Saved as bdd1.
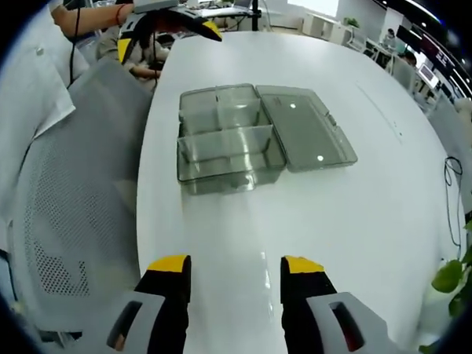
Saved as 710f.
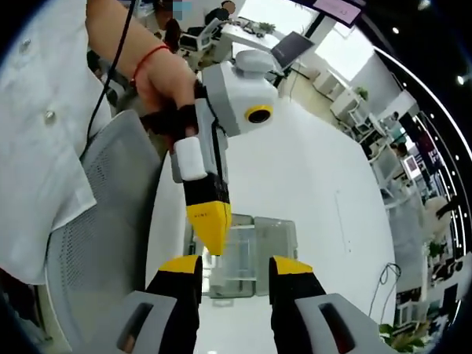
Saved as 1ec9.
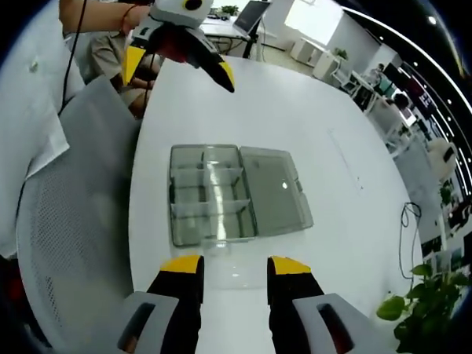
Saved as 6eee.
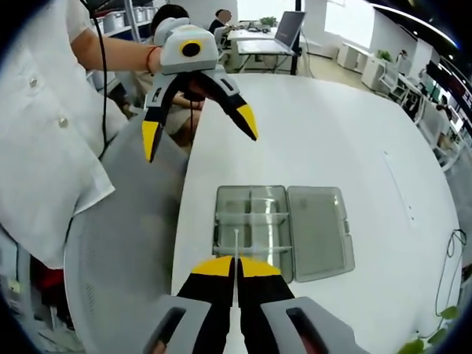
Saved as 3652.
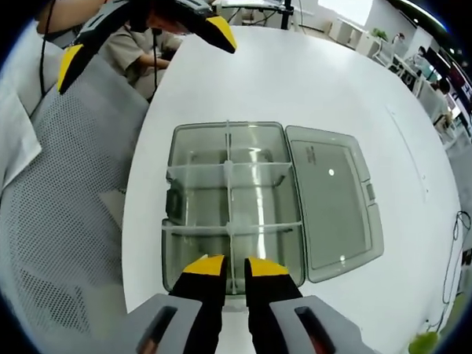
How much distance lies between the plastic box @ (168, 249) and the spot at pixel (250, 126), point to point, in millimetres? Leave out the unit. 142
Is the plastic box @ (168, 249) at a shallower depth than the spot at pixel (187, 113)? Yes
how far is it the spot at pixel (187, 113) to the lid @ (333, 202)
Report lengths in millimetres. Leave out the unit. 232
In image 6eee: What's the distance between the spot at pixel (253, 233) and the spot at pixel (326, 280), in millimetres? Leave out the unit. 164
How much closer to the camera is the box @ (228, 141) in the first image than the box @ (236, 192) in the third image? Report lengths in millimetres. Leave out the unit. 93
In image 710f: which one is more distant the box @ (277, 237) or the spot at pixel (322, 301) box @ (277, 237)
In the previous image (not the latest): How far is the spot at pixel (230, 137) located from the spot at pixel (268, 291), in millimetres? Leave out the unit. 384
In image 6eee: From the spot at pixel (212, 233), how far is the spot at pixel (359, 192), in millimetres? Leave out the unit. 335
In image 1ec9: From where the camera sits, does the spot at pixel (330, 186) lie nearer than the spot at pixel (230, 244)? No
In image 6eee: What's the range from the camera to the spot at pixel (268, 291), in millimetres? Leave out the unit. 64
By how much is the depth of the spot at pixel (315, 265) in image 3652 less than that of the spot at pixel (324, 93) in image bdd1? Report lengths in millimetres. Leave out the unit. 183
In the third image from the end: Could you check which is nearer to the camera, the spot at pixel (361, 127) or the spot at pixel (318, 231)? spot at pixel (318, 231)
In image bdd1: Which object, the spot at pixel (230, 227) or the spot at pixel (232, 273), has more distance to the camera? spot at pixel (230, 227)
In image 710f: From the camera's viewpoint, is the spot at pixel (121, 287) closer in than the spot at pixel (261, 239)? Yes
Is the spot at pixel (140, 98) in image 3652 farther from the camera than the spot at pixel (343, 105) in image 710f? No
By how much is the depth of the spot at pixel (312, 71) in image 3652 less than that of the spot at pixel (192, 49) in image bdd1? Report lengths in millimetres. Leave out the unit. 135
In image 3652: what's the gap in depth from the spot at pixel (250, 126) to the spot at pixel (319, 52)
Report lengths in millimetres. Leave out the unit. 214
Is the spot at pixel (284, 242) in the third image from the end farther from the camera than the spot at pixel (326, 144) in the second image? No
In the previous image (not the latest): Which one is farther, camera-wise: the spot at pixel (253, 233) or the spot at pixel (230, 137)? spot at pixel (230, 137)
